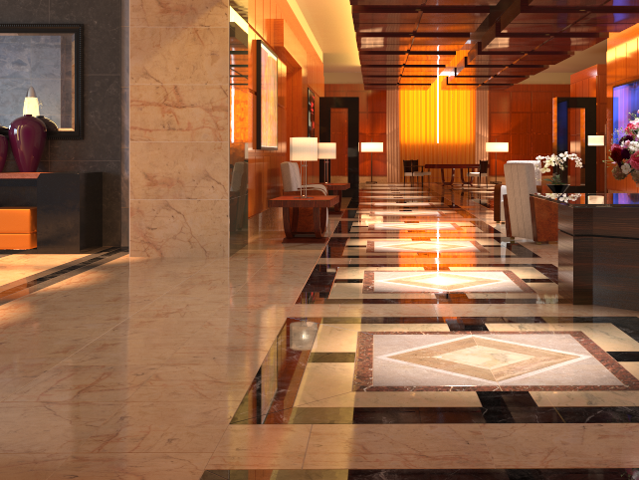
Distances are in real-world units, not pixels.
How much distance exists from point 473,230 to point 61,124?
5.61 metres

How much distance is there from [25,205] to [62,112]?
1.16 meters

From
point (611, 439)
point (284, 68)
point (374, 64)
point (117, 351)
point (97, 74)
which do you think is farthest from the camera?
point (374, 64)

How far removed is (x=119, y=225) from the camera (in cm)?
1042

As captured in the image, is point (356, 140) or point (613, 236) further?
point (356, 140)

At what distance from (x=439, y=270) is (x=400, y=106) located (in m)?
25.5

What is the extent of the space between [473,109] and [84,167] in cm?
2431

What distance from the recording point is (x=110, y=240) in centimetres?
1045

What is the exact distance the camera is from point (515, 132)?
108 feet

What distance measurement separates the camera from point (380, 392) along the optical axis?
402 centimetres

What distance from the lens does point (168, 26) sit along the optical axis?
912 cm

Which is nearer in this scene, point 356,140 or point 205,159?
point 205,159

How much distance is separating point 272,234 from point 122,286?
4.66 meters

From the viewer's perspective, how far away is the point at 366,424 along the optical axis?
140 inches

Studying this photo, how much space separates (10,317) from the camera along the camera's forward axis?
6016 millimetres

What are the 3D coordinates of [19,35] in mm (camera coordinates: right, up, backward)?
(-3449, 2360, -10259)

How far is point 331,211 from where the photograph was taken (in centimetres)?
1580

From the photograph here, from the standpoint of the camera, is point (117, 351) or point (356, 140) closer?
point (117, 351)

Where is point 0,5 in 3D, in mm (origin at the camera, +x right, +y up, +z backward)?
(-3675, 2708, -10265)

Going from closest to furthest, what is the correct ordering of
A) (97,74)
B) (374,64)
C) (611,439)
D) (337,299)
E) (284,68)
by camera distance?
(611,439)
(337,299)
(97,74)
(284,68)
(374,64)

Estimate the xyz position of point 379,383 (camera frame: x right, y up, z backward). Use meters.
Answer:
(0.28, -0.66, -4.17)

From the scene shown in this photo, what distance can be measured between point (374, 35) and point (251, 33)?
5805 mm

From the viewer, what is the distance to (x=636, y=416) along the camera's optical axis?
11.8 feet
